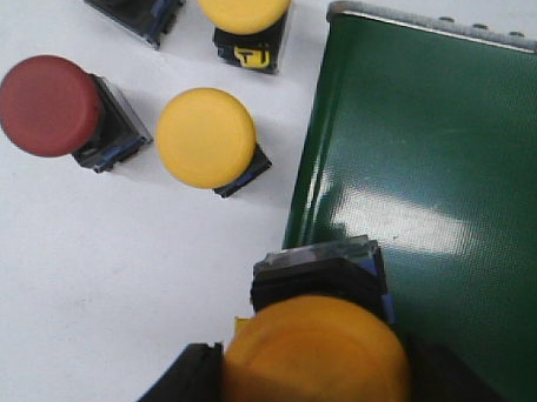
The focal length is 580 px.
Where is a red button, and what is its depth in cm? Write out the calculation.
Pixel: (47, 99)
Opposite edges: (30, 57), (65, 152)
Span in pixels = √((65 − 30)² + (152 − 57)²) = 101 px
Physical span ≈ 3.7 cm
Distance = focal length × physical span / span in pixels = 580 × 3.7 / 101 = 21.2 cm
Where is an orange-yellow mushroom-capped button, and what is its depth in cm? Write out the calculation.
Pixel: (242, 14)
Opposite edges: (206, 14), (283, 14)
Span in pixels = 283 − 206 = 77 px
Physical span ≈ 2.9 cm
Distance = focal length × physical span / span in pixels = 580 × 2.9 / 77 = 21.8 cm
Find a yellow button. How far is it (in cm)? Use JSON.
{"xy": [317, 375], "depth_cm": 10.9}
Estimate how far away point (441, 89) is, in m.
0.222
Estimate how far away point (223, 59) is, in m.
0.292
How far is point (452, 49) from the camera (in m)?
0.221
